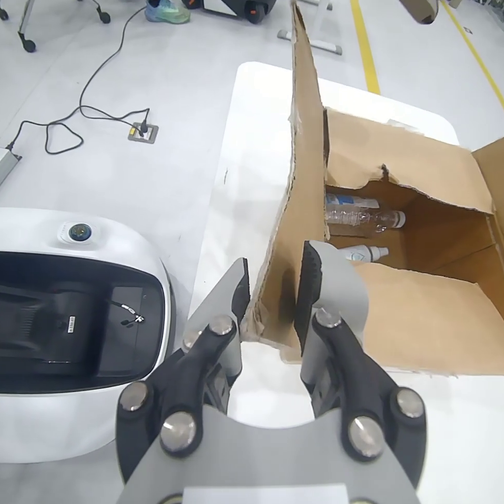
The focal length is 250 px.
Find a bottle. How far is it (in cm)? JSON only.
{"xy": [350, 215], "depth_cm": 37.5}
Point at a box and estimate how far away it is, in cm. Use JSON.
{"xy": [500, 272], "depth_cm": 27.2}
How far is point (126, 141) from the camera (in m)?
1.11
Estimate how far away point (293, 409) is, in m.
0.33
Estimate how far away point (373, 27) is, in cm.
202.8
